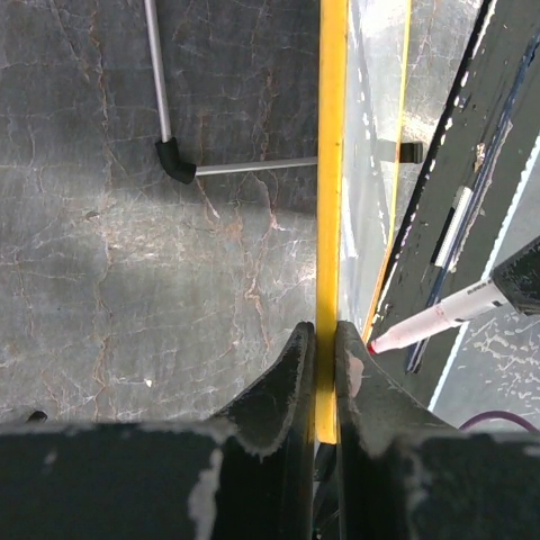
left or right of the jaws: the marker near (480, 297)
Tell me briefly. Looks like right.
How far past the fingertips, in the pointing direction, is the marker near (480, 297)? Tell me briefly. I'd say 0.9 cm.
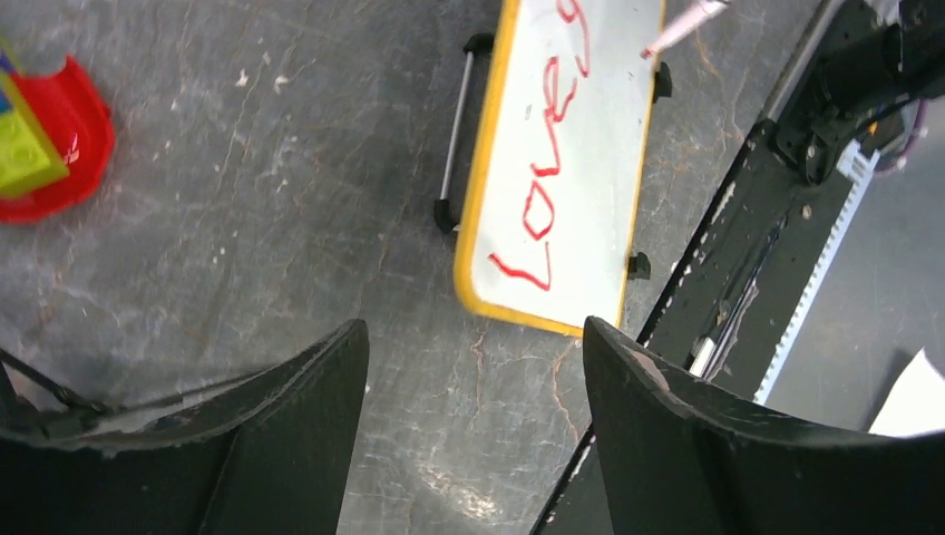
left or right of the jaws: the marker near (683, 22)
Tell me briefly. Looks like right.
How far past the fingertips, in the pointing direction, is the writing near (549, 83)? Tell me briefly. I'd say 13.8 cm.
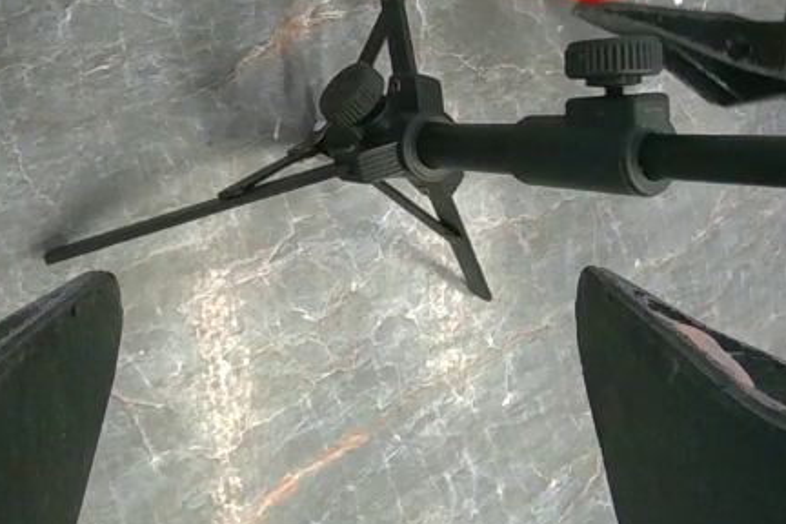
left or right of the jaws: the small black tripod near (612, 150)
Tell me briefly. Looks like right.
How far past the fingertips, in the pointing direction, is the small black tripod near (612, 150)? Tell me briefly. I'd say 3.7 cm.
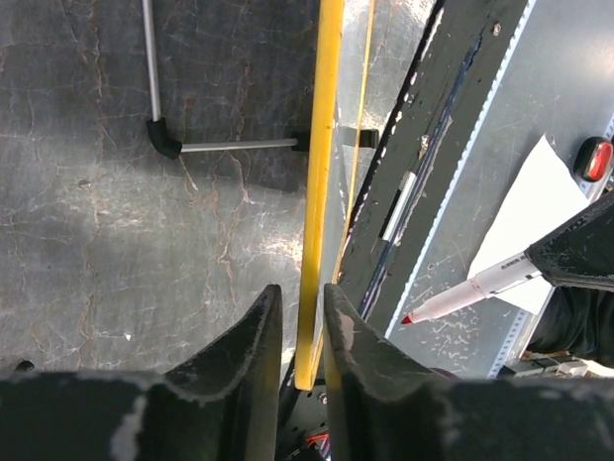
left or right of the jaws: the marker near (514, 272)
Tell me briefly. Looks like right.
